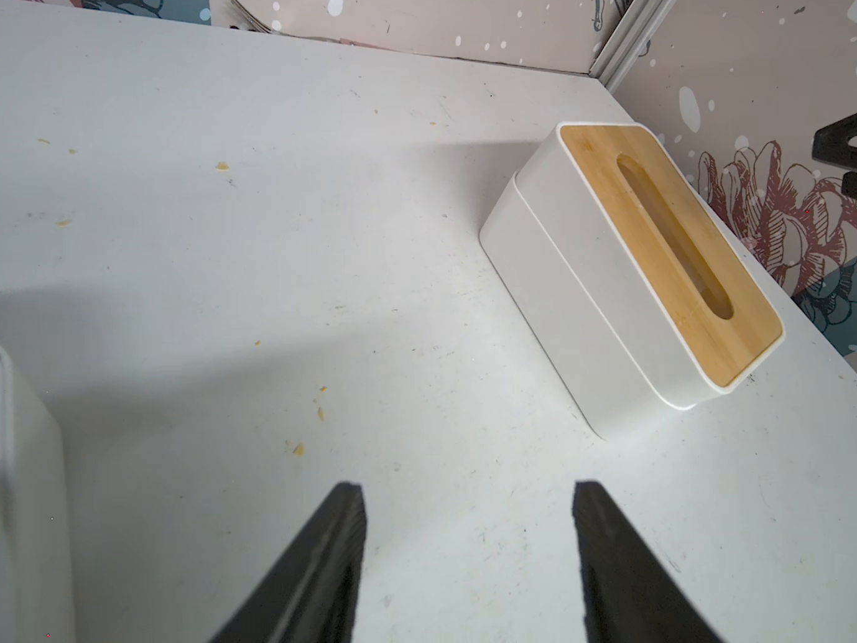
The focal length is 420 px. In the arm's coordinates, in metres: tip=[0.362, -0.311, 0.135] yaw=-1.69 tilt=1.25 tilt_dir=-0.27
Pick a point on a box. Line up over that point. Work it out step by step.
Box: at (581, 285)
Where the gripper would land: (355, 581)
Error right in the picture ≈ 0.101 m
Error up in the picture ≈ 0.139 m
Picture right, in the arm's axes = (cos(yaw), sin(yaw)) = (cos(-1.69), sin(-1.69)) = (-0.119, -0.993)
Picture up, in the arm's axes = (-sin(yaw), cos(yaw)) = (0.993, -0.119)
Move = error right * picture right + error up * picture up = 0.101 * (-0.119, -0.993) + 0.139 * (0.993, -0.119) = (0.126, -0.117) m
Goal = tip + move = (0.362, -0.311) + (0.126, -0.117) = (0.488, -0.428) m
Length of the move = sqrt(0.126^2 + (-0.117)^2) = 0.172 m
Lined up to begin with (within 0.02 m)? 0.172 >= 0.02, so no
